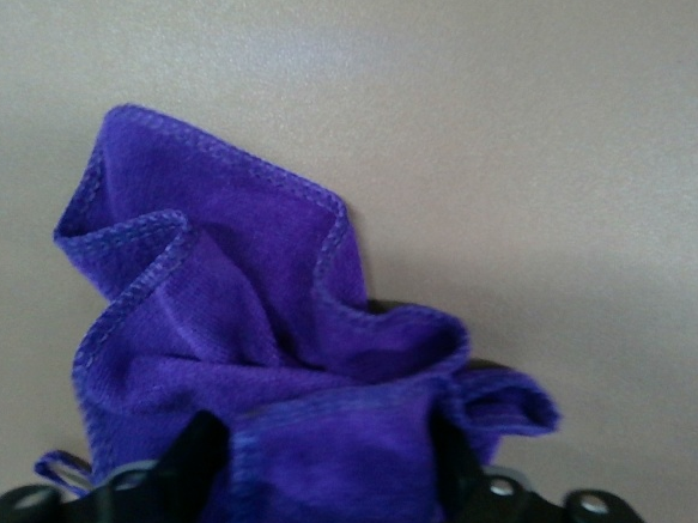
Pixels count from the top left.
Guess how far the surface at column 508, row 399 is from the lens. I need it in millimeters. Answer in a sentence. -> From the lens, the surface at column 508, row 399 is about 142 mm away.
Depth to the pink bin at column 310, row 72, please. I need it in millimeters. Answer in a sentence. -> There isn't a pink bin in this view.
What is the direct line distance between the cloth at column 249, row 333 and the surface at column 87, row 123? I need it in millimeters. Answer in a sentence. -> The straight-line distance between the cloth at column 249, row 333 and the surface at column 87, row 123 is 85 mm.
